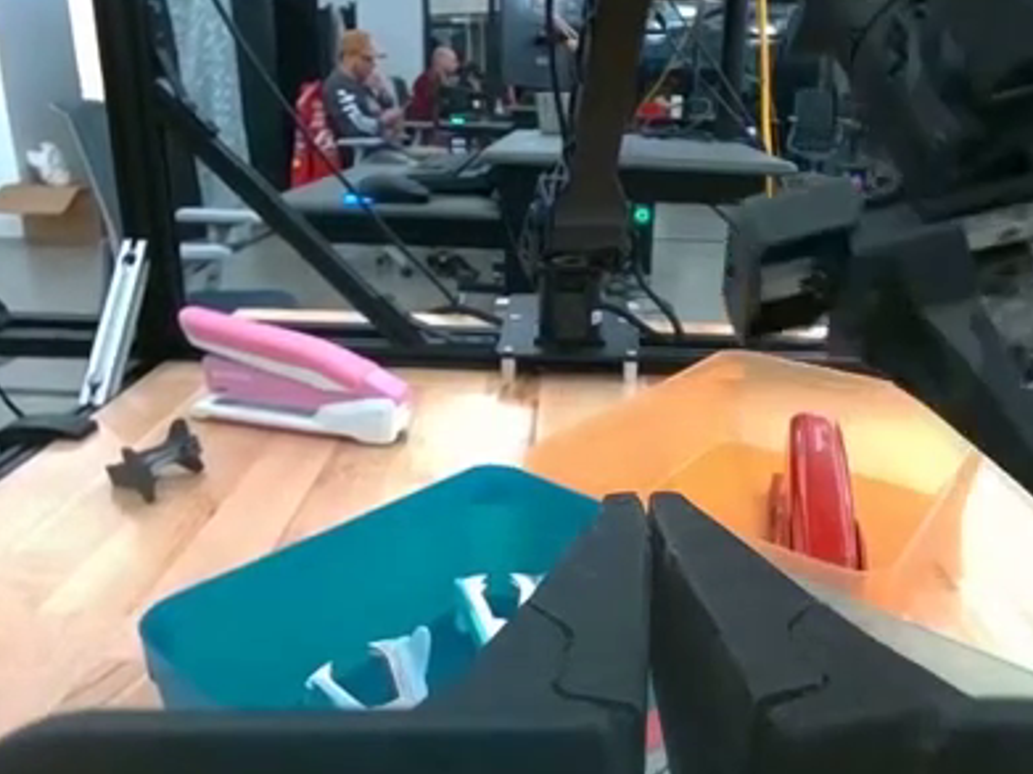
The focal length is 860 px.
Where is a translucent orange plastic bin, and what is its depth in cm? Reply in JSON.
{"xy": [690, 439], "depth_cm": 58.7}
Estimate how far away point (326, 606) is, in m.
0.358
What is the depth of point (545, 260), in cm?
72.6
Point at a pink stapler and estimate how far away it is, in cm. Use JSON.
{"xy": [291, 381], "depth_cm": 60.7}
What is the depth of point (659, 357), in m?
0.768
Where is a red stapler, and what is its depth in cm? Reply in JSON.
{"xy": [815, 519], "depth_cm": 43.2}
